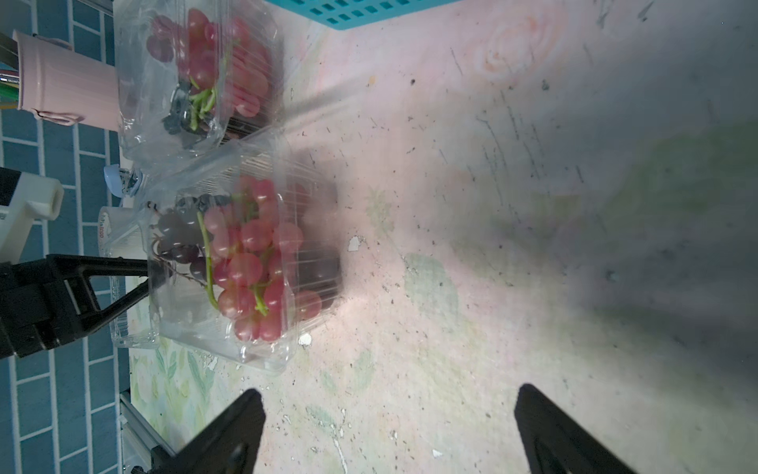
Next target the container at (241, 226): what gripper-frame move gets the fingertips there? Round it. The fingertips need to go 3 inches to the left, 1 inch up and 3 inches forward.
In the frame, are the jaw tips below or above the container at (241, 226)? In the frame, the jaw tips are below the container at (241, 226).
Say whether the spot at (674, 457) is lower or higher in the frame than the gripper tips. The spot at (674, 457) is lower in the frame.
